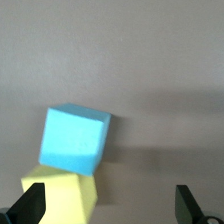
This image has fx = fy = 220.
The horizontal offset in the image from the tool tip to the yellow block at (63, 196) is 5.7 centimeters left.
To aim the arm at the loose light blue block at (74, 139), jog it 4.3 centimeters left and 2.8 centimeters up.
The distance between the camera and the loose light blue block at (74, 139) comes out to 23.1 centimeters.
